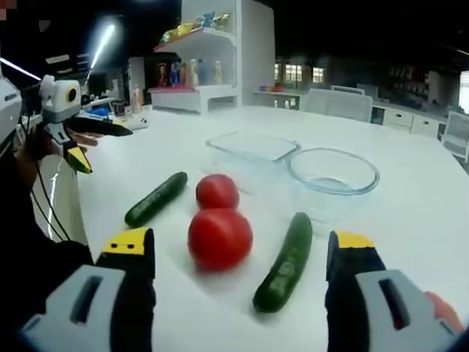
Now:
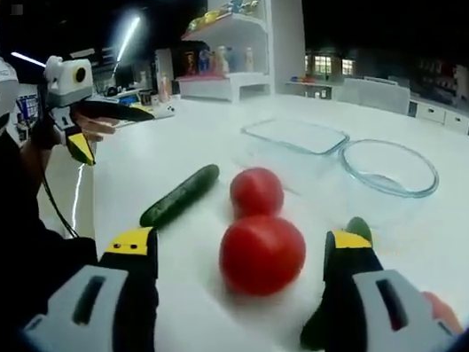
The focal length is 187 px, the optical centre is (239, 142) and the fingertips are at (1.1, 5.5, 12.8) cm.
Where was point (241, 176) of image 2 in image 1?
[204, 181]
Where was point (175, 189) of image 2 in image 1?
[152, 193]
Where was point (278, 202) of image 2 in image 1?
[235, 201]
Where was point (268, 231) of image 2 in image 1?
[225, 220]
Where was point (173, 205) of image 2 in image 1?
[150, 205]
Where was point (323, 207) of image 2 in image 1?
[272, 205]
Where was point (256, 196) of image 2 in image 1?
[216, 196]
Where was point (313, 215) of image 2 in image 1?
[264, 210]
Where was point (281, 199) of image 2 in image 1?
[237, 199]
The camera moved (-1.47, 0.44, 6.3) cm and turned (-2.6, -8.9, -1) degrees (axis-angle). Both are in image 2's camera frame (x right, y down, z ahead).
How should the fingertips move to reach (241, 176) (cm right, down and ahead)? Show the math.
Match in image 1: (204, 181)
Lens distortion: small
Corrected for the turn = (204, 181) rotated by (2.6, 8.9, 1) degrees = (233, 171)
Shift in x = 233 - 241 = -8 px, too small to triangulate
Estimated depth ≈ 22.4 cm
Right of the camera = (x - centre x) × depth / focal length = (241 - 239) × 22.4 / 187 = 0.2 cm
Down from the camera = (y - centre y) × depth / focal length = (176 - 142) × 22.4 / 187 = 4.1 cm
Offset = (right, down, depth) - fingertips = (0.2, 4.1, 22.4) - (1.1, 5.5, 12.8) = (-0.9, -1.4, 9.6) cm
Between the fingers? no
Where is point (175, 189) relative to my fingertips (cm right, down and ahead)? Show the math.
Match in image 1: (152, 193)
Lens distortion: too large to triangulate
Estimated depth ≈ 24.7 cm
Right of the camera ≈ -8.9 cm
Down from the camera ≈ 6.6 cm
Offset = (right, down, depth) - fingertips = (-8.9, 6.6, 24.7) - (1.1, 5.5, 12.8) = (-10.0, 1.1, 11.9) cm
Between the fingers? no
